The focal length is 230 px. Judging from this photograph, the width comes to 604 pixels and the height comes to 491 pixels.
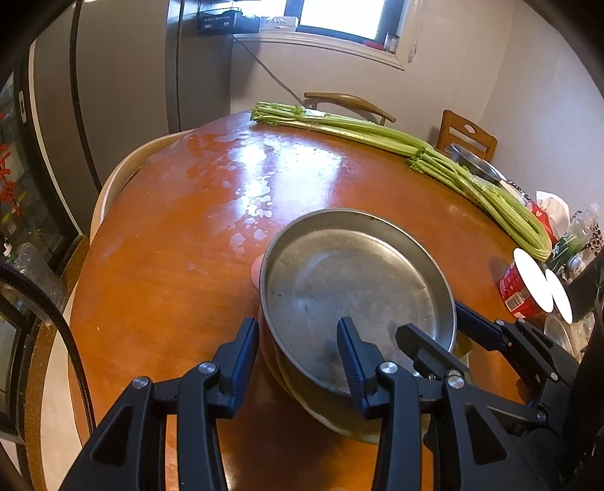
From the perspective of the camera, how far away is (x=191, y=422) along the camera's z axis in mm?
49

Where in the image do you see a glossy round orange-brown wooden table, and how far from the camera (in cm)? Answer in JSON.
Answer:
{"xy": [181, 264], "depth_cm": 18.8}

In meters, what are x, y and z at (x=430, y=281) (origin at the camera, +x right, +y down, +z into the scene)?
(0.100, 0.014, 0.157)

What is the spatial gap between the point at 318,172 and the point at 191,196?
18.0 centimetres

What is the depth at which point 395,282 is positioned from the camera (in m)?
0.161

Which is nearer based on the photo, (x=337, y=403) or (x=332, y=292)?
(x=337, y=403)

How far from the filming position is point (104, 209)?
26.8 cm

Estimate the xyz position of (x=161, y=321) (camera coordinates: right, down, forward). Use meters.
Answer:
(-0.108, 0.045, 0.154)

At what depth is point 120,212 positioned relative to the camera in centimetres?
21.5

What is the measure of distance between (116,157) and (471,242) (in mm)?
1112

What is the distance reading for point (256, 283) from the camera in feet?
0.622

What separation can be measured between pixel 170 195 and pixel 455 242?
38.8 centimetres

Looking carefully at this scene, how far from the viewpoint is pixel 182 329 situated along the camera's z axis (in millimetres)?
154

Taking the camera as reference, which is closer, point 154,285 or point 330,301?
point 330,301

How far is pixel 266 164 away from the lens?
1.026 feet

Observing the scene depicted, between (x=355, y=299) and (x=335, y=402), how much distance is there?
0.071 metres

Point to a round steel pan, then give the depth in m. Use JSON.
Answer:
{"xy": [350, 286], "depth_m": 0.155}

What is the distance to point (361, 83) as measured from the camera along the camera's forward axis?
0.934 metres

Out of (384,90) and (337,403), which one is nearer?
(337,403)
